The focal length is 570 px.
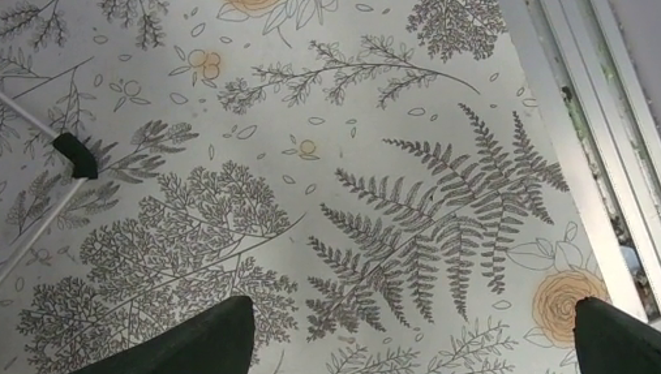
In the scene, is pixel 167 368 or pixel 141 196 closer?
pixel 167 368

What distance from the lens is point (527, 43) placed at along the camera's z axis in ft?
0.957

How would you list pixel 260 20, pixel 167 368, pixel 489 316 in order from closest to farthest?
pixel 167 368
pixel 489 316
pixel 260 20

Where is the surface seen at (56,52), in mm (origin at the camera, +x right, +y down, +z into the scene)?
(-136, -67, 316)

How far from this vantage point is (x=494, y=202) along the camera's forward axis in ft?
0.932

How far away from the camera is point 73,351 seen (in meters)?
0.308

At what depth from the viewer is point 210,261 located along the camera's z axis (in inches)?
11.86

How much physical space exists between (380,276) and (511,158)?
92 mm

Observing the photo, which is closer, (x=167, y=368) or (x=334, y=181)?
(x=167, y=368)

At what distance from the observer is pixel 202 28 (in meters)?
0.307

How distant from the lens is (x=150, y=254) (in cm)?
30.5

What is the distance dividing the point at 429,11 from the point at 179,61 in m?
0.130

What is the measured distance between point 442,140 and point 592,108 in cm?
8.9

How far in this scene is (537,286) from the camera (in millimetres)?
279

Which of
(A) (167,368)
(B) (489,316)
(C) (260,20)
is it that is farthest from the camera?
(C) (260,20)

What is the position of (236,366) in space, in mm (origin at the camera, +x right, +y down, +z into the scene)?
(-22, 43, 136)

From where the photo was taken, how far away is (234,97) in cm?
30.4

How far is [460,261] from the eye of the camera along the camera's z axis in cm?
28.5

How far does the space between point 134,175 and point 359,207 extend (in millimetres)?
116

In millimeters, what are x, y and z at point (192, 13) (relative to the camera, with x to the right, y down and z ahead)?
(-68, -87, 308)

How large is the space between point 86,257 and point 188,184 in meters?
0.065

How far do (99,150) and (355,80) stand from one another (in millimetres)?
135
